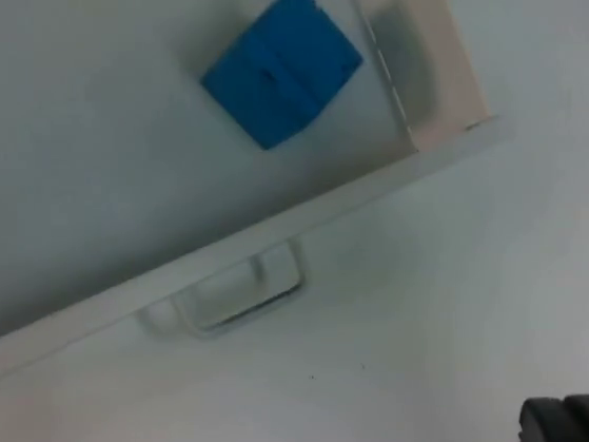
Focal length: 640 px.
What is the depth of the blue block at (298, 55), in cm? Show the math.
Actual size ≈ 6.9 cm
Endpoints: (235, 119), (333, 21)
Apparent size = √((333 − 235)² + (119 − 21)²) = 139 px
Depth = focal length × actual size / apparent size = 640 × 6.9 / 139 = 31.8 cm
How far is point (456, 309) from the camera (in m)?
0.387
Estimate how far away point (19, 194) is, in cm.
29.9
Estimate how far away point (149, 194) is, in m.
0.323
